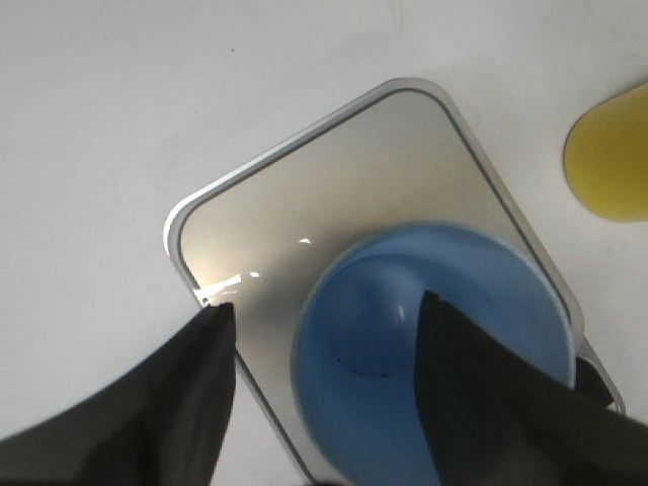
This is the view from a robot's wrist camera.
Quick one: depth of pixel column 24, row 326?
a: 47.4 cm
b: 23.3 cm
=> b
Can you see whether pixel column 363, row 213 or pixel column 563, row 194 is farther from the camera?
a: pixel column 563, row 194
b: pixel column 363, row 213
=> a
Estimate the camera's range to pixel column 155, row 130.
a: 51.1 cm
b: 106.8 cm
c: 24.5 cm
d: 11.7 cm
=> c
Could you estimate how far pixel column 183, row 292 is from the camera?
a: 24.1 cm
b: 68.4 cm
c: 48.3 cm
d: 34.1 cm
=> a
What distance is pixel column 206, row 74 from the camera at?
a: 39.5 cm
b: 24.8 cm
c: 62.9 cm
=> b
